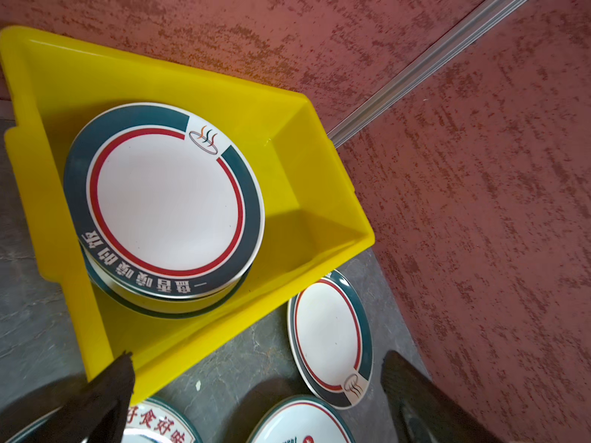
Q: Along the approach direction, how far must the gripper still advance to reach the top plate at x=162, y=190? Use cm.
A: approx. 16.4 cm
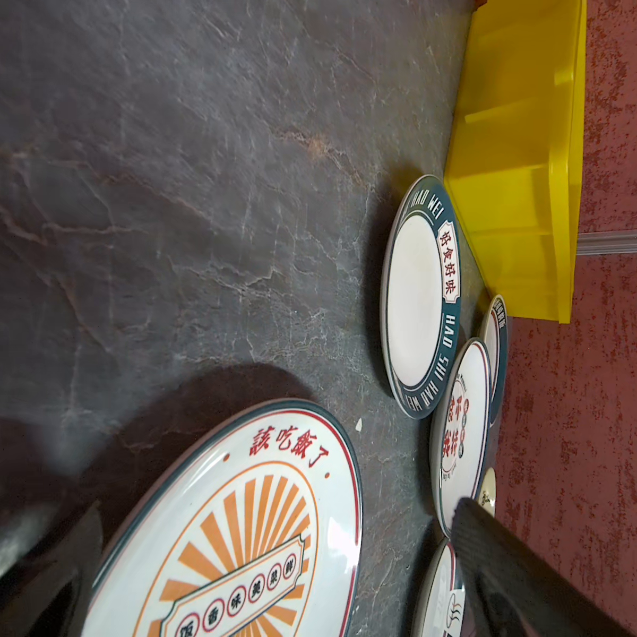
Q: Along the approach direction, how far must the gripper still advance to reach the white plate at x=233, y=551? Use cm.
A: approx. 3.2 cm
